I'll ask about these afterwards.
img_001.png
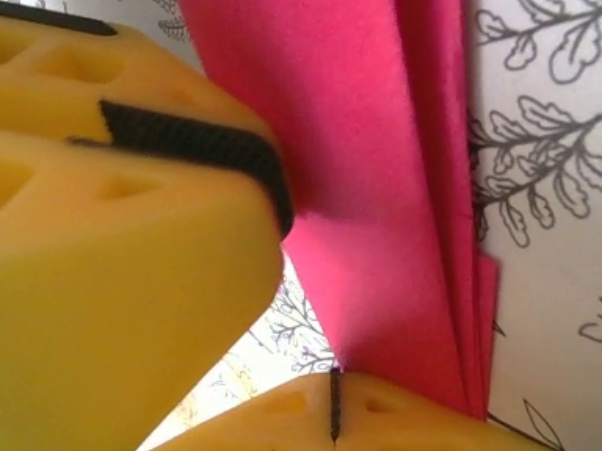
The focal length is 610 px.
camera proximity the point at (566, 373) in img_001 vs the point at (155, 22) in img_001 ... point at (566, 373) in img_001
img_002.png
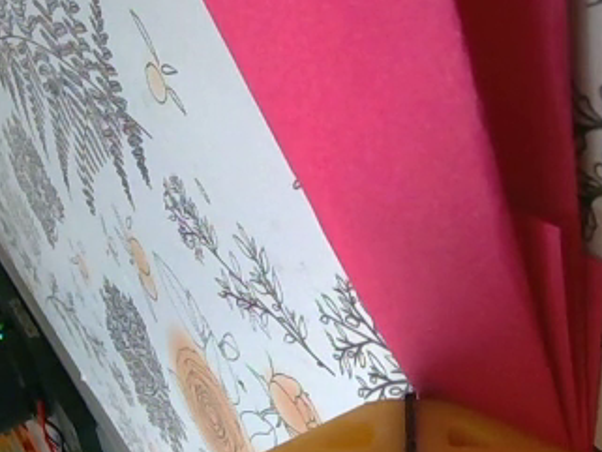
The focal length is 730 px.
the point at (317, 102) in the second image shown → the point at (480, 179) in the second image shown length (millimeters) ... 24
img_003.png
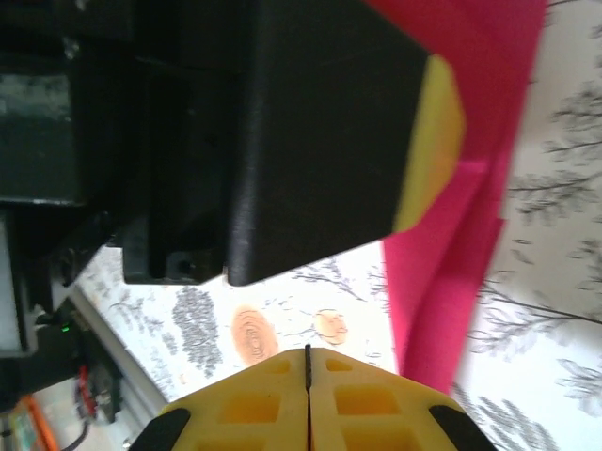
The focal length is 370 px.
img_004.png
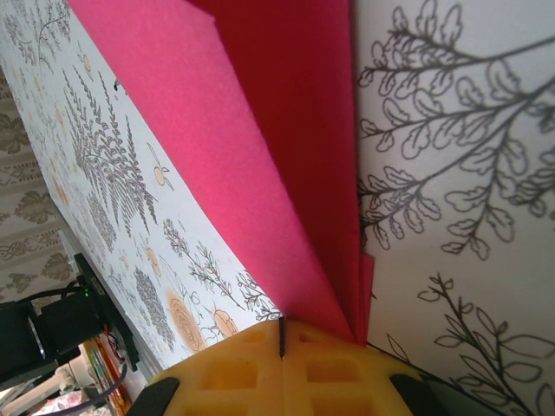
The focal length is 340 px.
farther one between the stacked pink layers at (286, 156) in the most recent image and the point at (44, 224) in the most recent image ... point at (44, 224) in the most recent image
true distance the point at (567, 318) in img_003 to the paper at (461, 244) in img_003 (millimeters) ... 34
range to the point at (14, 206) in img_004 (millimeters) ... 612
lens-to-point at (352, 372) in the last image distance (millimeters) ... 69
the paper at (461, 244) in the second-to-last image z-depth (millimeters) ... 114
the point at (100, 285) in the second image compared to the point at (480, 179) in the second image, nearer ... point at (480, 179) in the second image
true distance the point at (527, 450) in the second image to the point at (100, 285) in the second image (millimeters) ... 198
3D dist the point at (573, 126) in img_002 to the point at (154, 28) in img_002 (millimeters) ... 90
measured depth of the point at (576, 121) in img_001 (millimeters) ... 49
